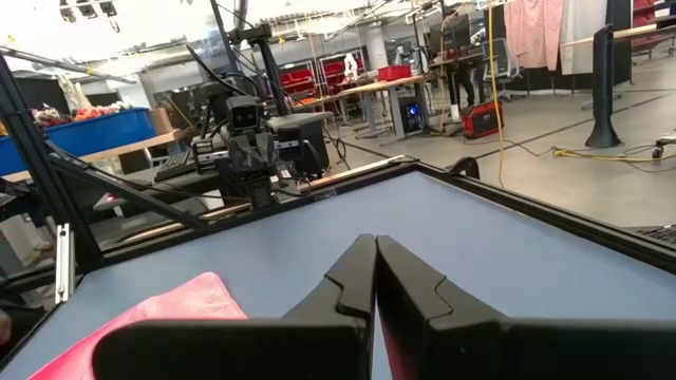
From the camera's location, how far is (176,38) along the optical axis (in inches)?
169.38

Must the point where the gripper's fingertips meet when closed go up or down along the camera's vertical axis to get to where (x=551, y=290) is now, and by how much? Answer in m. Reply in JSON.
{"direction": "down", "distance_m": 0.081}

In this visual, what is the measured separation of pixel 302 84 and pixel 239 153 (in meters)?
4.304

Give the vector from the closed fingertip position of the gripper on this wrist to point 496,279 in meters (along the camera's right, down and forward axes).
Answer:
(0.162, 0.078, 0.265)

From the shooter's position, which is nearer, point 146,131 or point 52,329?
point 52,329

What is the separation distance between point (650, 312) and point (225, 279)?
48.0 cm

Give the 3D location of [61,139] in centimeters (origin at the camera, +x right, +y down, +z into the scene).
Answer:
(-100.2, -18.7, 121.9)

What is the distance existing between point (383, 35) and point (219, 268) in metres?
4.875

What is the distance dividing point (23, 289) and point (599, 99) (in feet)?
11.430

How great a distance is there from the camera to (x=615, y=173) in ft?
7.401

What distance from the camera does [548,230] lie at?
0.439 m

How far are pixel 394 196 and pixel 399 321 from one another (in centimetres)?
58.1

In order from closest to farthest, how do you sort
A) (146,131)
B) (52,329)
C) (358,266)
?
(358,266), (52,329), (146,131)

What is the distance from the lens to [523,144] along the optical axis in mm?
3164

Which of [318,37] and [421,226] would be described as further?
[318,37]

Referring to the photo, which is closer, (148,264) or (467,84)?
(148,264)

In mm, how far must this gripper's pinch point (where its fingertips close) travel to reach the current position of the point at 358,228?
450

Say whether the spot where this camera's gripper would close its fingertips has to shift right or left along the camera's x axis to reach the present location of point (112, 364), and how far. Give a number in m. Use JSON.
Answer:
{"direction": "left", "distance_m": 0.034}

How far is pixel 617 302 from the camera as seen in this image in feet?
1.016

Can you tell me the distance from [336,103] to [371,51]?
0.887 metres

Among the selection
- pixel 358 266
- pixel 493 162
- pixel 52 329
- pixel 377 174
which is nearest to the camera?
pixel 358 266

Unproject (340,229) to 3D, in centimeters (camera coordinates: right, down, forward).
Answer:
(0.1, 6.3, 56.7)

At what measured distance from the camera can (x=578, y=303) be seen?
0.319m

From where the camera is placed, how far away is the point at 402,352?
73mm

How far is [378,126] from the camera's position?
4685 millimetres

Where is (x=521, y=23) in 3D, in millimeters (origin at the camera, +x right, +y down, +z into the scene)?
(2175, -2014, 4062)

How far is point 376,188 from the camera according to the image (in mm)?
708
